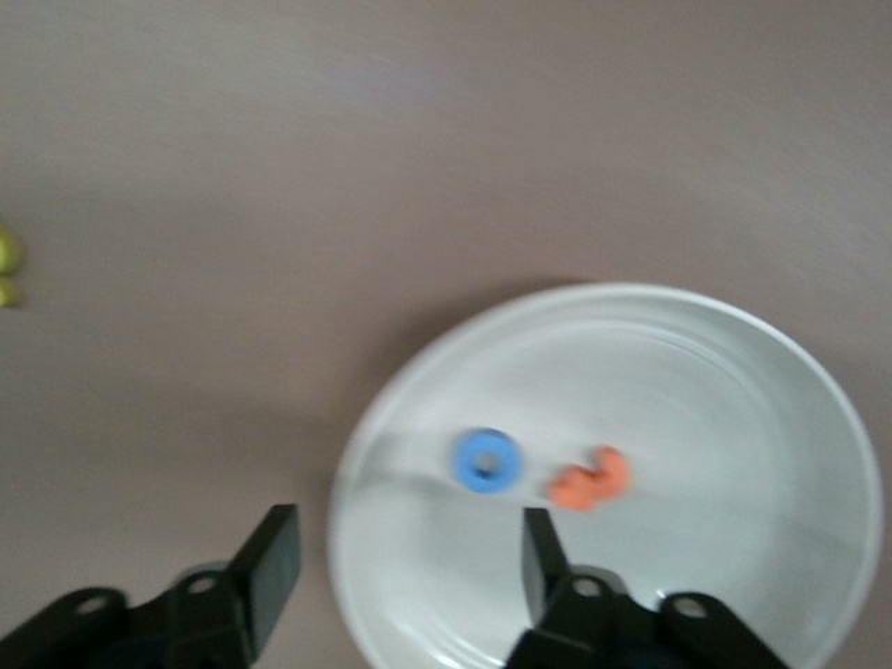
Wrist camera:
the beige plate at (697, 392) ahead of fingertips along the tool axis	4 centimeters
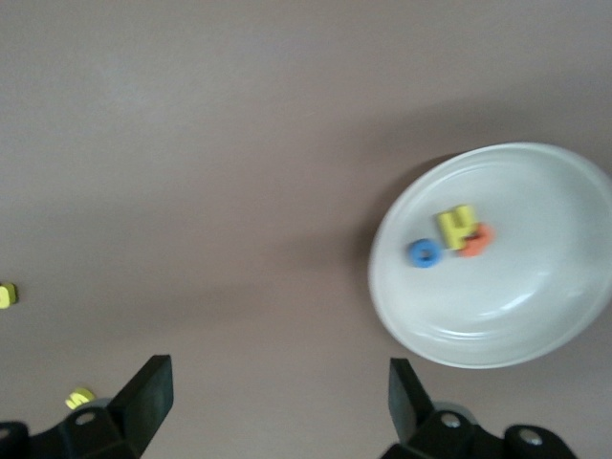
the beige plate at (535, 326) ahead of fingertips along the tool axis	16 centimeters
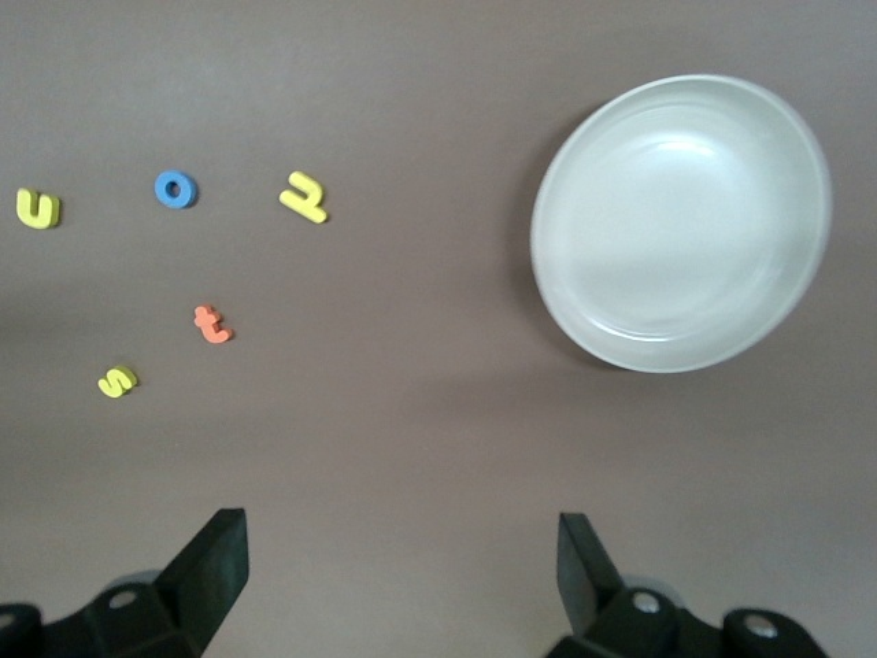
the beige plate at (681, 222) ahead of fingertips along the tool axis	22 centimeters
